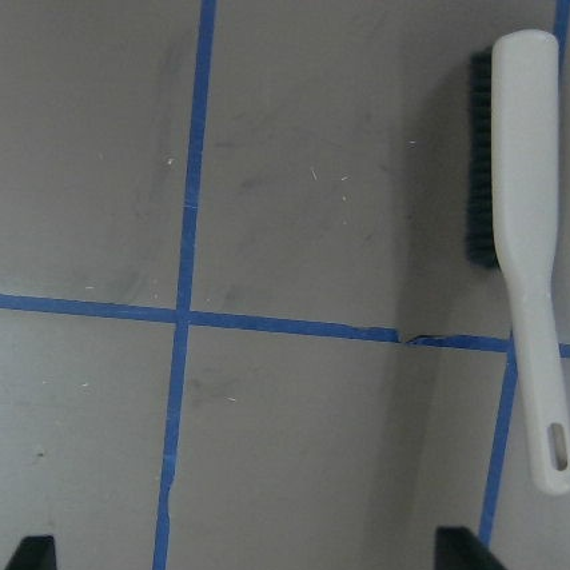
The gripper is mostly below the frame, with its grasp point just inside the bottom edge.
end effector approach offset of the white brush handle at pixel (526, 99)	225 mm
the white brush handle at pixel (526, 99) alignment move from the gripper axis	right 187 mm, then up 171 mm
